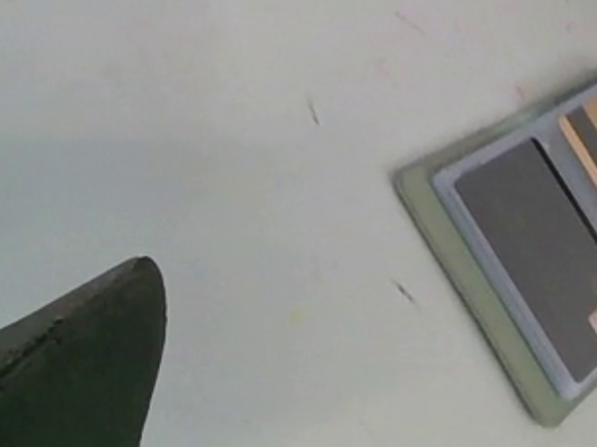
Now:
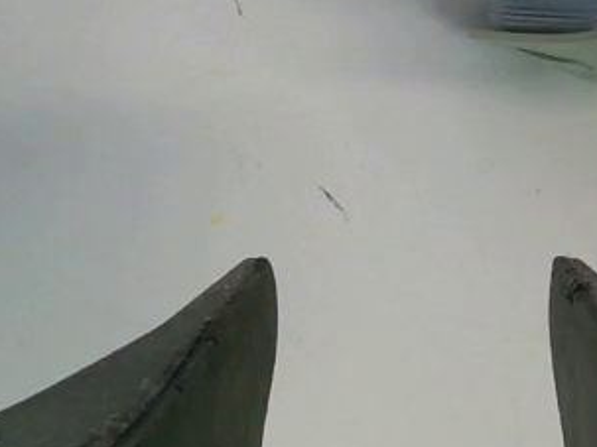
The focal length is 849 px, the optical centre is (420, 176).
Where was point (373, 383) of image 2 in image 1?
out of view
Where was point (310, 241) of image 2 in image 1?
[381, 332]
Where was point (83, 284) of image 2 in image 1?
[171, 379]
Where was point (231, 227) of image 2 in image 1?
[308, 322]
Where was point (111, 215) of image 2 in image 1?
[197, 314]
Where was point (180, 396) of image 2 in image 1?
on the gripper
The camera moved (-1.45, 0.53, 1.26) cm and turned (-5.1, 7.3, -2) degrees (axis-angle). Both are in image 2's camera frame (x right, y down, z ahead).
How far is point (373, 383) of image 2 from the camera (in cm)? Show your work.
Same point in image 1: out of view, so can't triangulate
Depth by eye: about 26.7 cm
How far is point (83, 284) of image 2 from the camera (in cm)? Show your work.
Same point in image 1: (171, 379)
Lens distortion: small
With the camera's turn undone = (171, 379) rotated by (5.1, -7.3, 2) degrees = (48, 297)
Shift in x = 48 - 83 = -35 px
Pixels from centre = 48 - 420 = -372 px
Depth = (focal length * move right - pixels from centre * move ahead) / shift = (849 * (-1.45) - (-372) * 1.26) / (-35) = (-1231.05 - (-468.72)) / (-35) = -762.33 / (-35) = 21.8 cm
